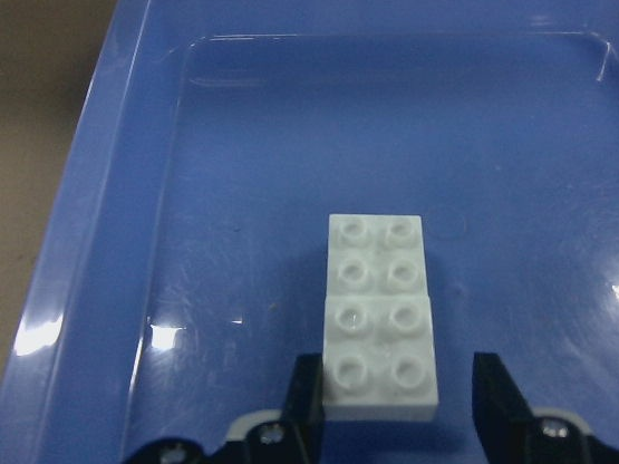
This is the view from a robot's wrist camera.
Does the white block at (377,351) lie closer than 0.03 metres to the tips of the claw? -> yes
